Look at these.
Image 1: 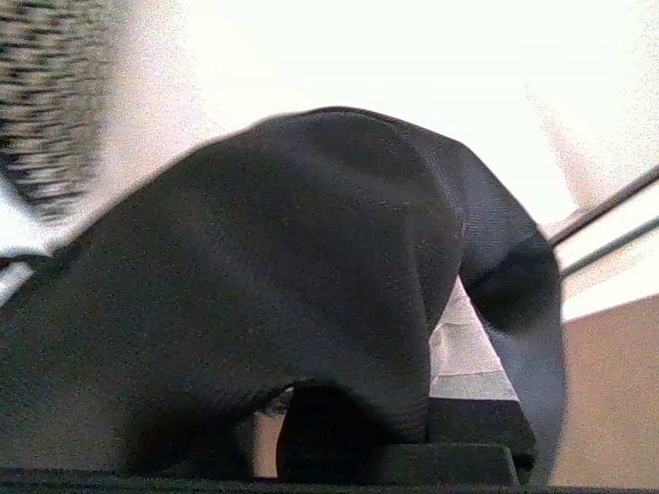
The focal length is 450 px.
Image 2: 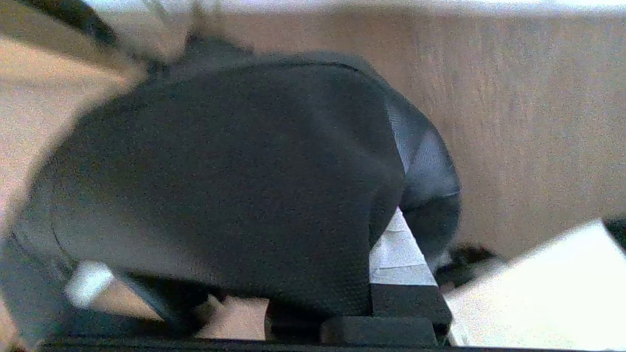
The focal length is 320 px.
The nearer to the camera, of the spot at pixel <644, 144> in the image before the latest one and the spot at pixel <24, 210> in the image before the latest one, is the spot at pixel <24, 210> in the image before the latest one.
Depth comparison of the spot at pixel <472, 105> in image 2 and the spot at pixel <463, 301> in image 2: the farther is the spot at pixel <472, 105> in image 2.
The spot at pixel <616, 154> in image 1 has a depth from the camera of 23.5 inches.
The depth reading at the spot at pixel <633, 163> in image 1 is 23.0 inches.
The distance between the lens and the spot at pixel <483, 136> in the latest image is 34.0 inches.
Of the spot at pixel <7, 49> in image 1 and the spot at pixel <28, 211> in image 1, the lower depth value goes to the spot at pixel <7, 49> in image 1.
